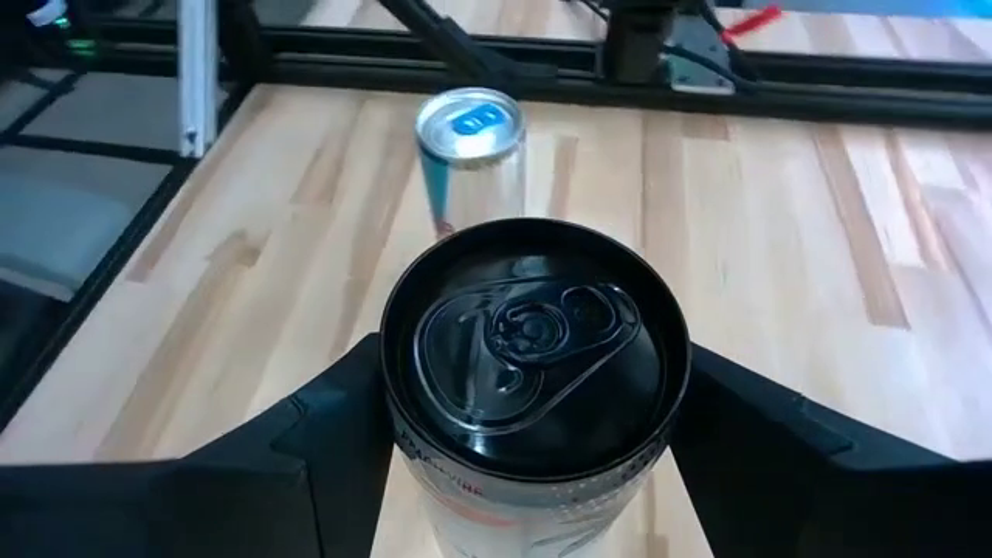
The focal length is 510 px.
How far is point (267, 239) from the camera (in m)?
0.38
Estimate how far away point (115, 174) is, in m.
0.43
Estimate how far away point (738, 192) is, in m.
0.39
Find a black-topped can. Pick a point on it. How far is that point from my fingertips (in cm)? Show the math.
Where the fingertips would meet: pixel (542, 361), depth ≈ 10.9 cm
Black-topped can: pixel (535, 338), depth ≈ 8.9 cm
Ahead = object depth − fingertip depth = 8.9 − 10.9 = -2.0 cm
Right of the fingertips ≈ -0.3 cm
Down from the fingertips ≈ -0.7 cm
Total distance = √(ahead² + right² + down²) = √((-2.0)² + (-0.3)² + (-0.7)²) = 2.1 cm
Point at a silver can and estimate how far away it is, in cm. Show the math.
Position in the image: (470, 129)
Edges: (422, 167), (524, 148)
Span in pixels = √((524 − 422)² + (167 − 148)²) = 104 px
Real span ≈ 5.0 cm
Depth = focal length × real span ÷ span in pixels = 510 × 5.0 ÷ 104 = 24.5 cm
